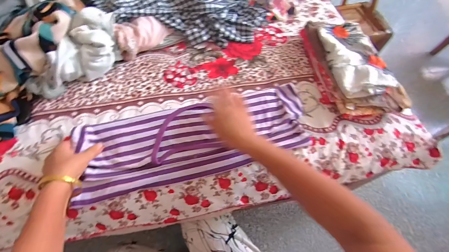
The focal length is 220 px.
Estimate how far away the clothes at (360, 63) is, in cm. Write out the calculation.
Endpoints: (311, 21), (377, 114)
True span ~ 29.1 cm
Span in the image = sqrt((377 - 311)**2 + (114 - 21)**2) = 114 px
Distance from the camera = focal length * true span / span in the image = 220 * 29.1 / 114 = 56.2 cm
